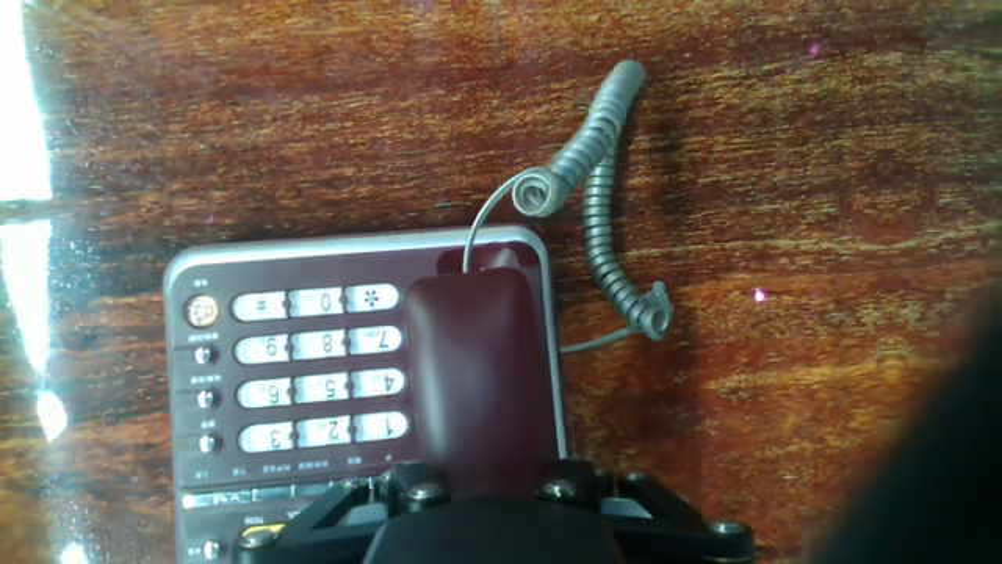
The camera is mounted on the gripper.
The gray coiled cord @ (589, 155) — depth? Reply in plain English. The picture puts the gray coiled cord @ (589, 155) at a depth of 30.2 centimeters.
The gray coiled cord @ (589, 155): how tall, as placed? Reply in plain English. In this pose, the height of the gray coiled cord @ (589, 155) is 6.7 centimeters.
